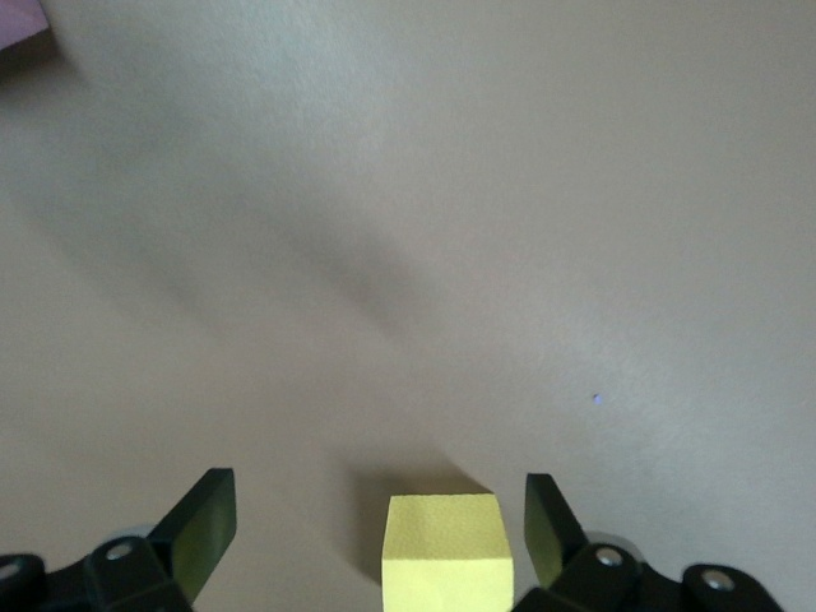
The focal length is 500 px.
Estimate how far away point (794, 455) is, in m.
0.268
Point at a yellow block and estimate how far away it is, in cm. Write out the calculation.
Pixel: (448, 550)
Edges: (383, 552), (510, 552)
Apparent span = 510 - 383 = 127 px
True span ~ 5.8 cm
Distance from the camera = focal length * true span / apparent span = 500 * 5.8 / 127 = 22.8 cm
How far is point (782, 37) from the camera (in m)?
0.240
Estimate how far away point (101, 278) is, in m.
0.269
